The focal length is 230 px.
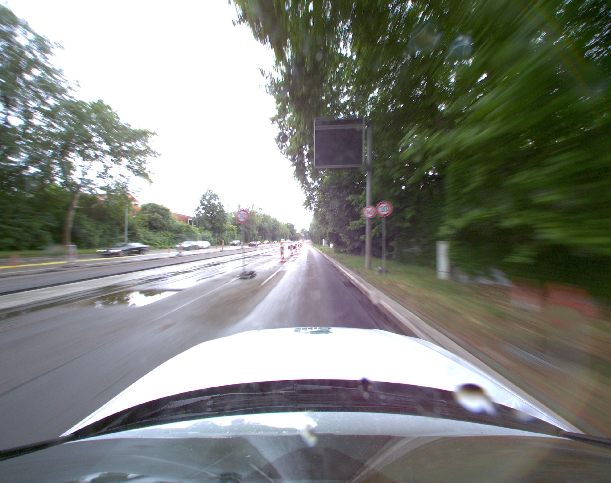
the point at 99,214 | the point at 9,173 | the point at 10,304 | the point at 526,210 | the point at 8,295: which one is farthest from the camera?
the point at 99,214

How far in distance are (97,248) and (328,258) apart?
26818 millimetres

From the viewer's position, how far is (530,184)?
13.2 feet

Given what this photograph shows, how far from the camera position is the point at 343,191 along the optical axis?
716 inches

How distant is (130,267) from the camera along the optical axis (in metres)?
12.8

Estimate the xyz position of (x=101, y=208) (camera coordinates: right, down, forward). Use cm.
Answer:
(-2588, -393, 2846)

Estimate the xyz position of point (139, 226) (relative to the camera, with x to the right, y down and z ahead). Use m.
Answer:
(-27.18, -2.20, 36.46)

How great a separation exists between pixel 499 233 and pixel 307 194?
2491 centimetres

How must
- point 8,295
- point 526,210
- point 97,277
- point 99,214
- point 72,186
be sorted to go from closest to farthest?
point 526,210, point 8,295, point 97,277, point 72,186, point 99,214

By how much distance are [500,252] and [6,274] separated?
19465mm

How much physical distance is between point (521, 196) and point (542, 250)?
93.3 inches

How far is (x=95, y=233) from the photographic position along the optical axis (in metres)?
26.1

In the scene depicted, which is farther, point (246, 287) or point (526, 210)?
point (246, 287)

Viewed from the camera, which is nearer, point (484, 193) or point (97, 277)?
point (484, 193)

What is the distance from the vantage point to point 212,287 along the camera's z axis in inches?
310

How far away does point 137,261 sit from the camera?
16.3m

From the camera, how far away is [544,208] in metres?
5.38

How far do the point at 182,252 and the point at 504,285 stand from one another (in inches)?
1019

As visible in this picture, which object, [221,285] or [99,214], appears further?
[99,214]

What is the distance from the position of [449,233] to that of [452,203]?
1.05 meters

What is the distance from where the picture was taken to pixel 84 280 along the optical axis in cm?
923

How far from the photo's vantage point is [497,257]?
7.27m

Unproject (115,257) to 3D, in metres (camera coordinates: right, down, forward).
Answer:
(-16.64, 1.49, 19.58)
